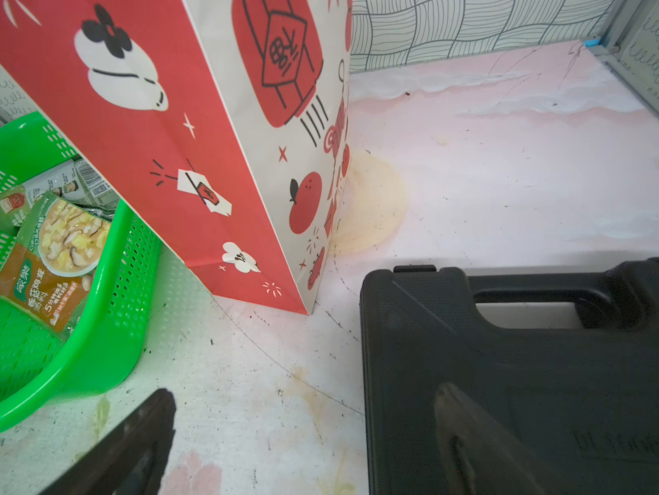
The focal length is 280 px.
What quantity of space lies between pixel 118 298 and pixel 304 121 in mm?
198

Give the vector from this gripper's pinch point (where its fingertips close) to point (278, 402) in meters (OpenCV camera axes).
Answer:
(-0.033, 0.067, 0.126)

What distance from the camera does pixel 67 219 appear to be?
0.28 m

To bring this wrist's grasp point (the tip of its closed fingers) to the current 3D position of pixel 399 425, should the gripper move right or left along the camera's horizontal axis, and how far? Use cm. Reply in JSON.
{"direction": "right", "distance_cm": 4.6}

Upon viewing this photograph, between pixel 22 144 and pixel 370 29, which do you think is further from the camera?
pixel 370 29

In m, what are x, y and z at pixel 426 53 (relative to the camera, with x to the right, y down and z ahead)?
(0.161, -0.306, 0.484)

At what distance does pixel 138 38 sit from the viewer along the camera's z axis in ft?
0.31

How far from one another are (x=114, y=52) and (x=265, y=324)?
0.688 feet

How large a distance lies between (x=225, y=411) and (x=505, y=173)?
1.163 ft

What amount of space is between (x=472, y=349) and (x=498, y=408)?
0.094 feet

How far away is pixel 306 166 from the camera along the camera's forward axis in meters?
0.17

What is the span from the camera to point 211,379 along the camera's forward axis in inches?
9.20

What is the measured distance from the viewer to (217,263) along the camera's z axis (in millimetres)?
227

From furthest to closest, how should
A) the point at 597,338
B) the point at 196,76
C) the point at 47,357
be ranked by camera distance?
the point at 47,357 → the point at 597,338 → the point at 196,76

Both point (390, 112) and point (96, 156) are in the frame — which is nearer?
point (96, 156)

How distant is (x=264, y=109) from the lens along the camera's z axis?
0.12 meters

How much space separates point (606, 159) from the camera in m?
0.32

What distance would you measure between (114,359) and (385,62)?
21.70 inches

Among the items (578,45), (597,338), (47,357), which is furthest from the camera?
(578,45)

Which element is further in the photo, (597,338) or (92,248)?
(92,248)

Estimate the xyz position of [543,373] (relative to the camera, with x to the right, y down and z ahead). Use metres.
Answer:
(0.113, 0.063, 0.162)

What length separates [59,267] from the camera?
26.7 cm

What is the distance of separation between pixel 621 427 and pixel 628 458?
0.01 m

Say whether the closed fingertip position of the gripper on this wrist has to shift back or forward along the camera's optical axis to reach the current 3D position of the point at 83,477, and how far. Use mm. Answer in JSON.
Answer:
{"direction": "back", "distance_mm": 40}

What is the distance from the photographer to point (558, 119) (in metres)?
0.36

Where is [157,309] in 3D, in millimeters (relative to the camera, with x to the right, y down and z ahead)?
(-180, 61, 272)

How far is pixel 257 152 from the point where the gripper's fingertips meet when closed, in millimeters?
101
